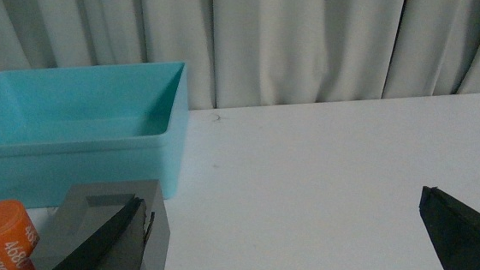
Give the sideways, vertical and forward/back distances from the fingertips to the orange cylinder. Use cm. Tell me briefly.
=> 22.3 cm left, 16.9 cm down and 13.5 cm forward to get there.
